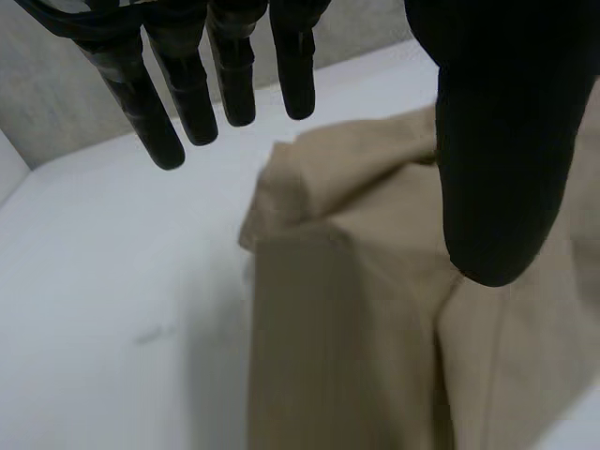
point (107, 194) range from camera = 458 millimetres
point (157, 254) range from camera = 316 millimetres
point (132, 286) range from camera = 287 millimetres
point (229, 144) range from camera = 500 millimetres
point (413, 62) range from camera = 662 millimetres
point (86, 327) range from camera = 261 millimetres
